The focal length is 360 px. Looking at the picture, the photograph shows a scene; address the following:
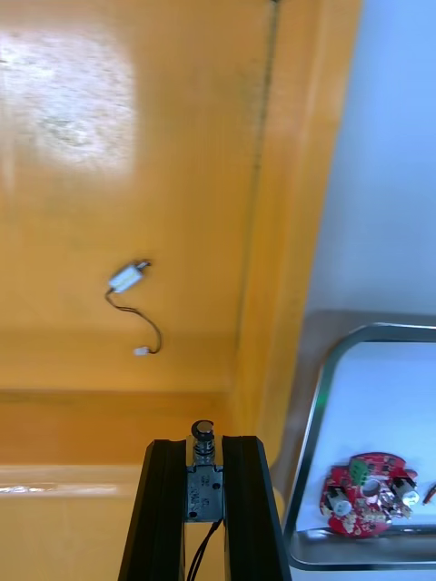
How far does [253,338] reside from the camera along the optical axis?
231mm

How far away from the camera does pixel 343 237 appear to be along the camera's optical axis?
24.8 cm

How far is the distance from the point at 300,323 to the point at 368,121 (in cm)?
13.8

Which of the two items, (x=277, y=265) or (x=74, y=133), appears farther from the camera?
(x=74, y=133)

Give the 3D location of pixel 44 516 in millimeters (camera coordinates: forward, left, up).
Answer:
(316, 147, -211)

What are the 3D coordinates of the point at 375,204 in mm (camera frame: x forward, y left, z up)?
(242, -113, 52)

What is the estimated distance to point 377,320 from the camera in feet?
0.893

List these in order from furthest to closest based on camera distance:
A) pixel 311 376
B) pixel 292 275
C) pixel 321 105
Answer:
1. pixel 311 376
2. pixel 292 275
3. pixel 321 105

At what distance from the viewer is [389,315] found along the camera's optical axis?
0.272 metres

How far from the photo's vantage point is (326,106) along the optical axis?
156 millimetres

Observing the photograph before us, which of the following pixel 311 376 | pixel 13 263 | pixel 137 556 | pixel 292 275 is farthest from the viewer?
pixel 311 376

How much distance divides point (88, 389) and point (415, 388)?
0.874 ft

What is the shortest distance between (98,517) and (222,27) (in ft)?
1.286

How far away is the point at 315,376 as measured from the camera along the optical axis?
0.285m

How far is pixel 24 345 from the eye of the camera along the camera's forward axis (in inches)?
10.09

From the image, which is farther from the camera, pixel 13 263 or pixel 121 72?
pixel 13 263

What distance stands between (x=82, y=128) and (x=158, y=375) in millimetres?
178

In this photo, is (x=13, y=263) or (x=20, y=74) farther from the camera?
(x=13, y=263)

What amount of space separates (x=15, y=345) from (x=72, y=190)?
121 mm

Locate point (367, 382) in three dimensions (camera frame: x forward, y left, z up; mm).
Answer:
(289, -129, -82)

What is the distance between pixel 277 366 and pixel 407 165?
15.9 cm

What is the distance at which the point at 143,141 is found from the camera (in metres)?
0.215

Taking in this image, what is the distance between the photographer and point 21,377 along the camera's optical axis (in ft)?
0.869
